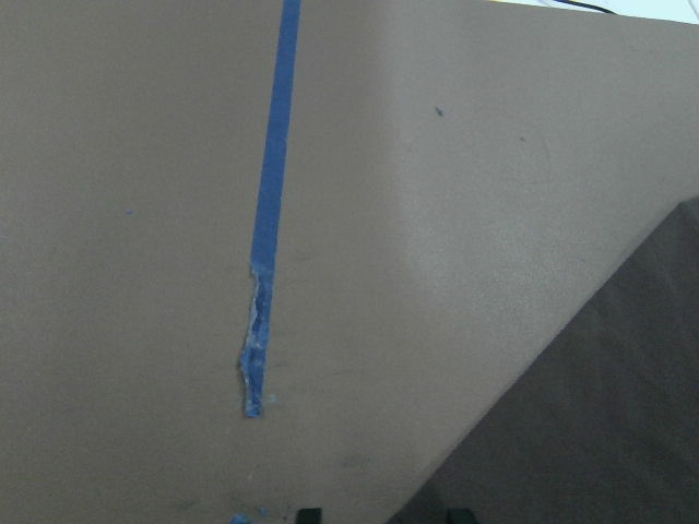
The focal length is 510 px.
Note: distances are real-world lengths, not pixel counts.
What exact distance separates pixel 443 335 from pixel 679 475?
9.4cm

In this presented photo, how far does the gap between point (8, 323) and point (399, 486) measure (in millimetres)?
148

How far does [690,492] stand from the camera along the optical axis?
0.174 meters

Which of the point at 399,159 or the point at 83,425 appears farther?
the point at 399,159

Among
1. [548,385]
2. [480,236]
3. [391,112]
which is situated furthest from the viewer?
[391,112]

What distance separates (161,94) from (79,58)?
49 millimetres

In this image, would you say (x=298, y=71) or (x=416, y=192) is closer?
(x=416, y=192)

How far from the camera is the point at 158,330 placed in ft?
0.606

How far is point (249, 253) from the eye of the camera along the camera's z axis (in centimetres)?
20.5

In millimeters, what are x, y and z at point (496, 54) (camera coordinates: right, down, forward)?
(82, -119, 286)

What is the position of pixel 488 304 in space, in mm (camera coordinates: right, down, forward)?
(56, 16, 204)

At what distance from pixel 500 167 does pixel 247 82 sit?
0.132 meters

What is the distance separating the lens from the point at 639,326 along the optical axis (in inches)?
8.08

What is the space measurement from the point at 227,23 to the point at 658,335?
0.852ft

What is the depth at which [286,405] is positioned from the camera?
176 mm

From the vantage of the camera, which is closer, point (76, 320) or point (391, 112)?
point (76, 320)

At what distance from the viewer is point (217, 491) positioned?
0.160 m

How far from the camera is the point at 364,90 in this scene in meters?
0.260

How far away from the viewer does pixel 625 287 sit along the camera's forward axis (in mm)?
214

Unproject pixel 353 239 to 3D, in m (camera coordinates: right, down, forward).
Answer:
(0.001, -0.011, 0.213)

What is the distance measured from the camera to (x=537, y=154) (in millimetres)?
250

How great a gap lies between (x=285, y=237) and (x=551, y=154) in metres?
0.139

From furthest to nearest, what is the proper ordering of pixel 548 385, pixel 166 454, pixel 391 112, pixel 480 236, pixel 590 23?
pixel 590 23, pixel 391 112, pixel 480 236, pixel 548 385, pixel 166 454
